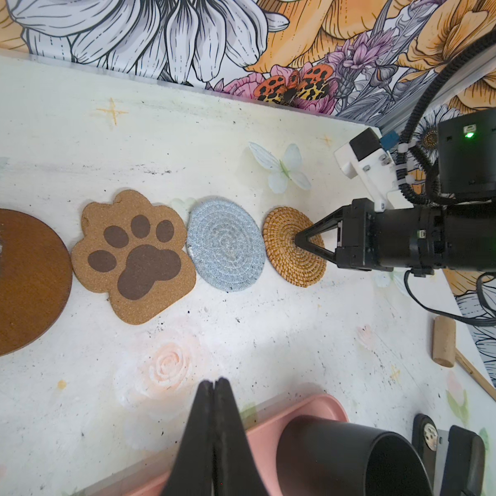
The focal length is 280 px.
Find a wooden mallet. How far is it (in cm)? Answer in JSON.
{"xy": [446, 355], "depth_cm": 42.4}
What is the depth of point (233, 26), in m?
0.357
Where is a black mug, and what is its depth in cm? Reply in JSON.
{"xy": [336, 459], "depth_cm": 22.2}
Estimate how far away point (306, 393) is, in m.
0.316
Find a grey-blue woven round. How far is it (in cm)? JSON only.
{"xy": [226, 249], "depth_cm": 32.7}
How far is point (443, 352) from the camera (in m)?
0.427
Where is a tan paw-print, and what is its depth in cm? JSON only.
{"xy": [129, 259], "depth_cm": 27.1}
